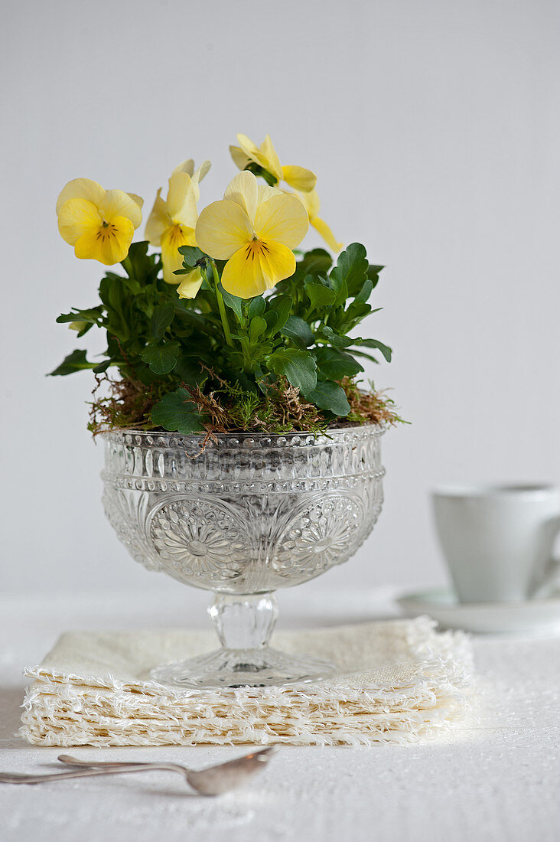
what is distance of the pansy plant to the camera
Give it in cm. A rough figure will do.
about 52 cm
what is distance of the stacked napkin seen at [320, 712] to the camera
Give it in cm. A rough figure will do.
about 52 cm
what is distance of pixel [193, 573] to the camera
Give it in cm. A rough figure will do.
about 54 cm
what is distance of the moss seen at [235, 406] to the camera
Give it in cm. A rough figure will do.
about 53 cm
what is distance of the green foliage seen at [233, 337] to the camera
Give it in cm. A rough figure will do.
about 53 cm
